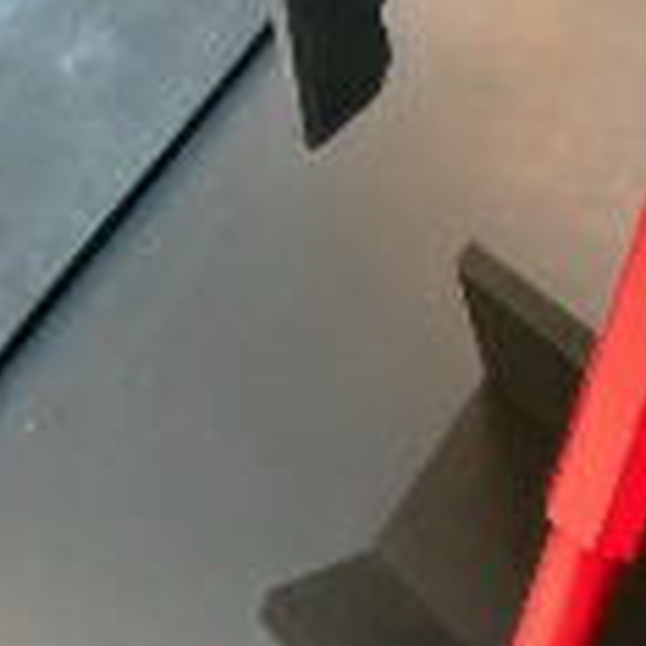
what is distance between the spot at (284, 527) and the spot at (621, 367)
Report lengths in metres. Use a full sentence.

A straight line from the spot at (284, 527) to the spot at (621, 367) would be 0.124 m long.

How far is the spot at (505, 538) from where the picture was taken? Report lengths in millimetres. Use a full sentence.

The range from the camera to the spot at (505, 538) is 226 mm.

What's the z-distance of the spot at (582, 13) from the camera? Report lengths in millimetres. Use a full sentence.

The camera sees the spot at (582, 13) at a depth of 303 mm.

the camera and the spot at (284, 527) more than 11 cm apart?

Yes

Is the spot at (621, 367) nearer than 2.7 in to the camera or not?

No

